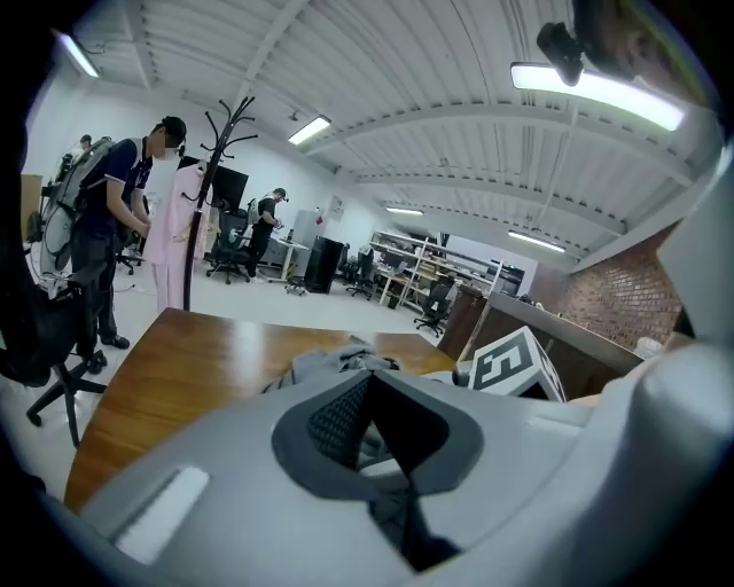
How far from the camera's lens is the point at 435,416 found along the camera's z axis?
0.059 m

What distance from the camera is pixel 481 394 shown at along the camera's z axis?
0.066 metres

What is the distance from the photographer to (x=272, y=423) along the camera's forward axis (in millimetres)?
49

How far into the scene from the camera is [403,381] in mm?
87

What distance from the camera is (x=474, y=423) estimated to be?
0.049m

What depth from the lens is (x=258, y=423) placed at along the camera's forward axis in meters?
0.048

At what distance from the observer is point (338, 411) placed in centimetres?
7.2

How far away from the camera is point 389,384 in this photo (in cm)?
8.5
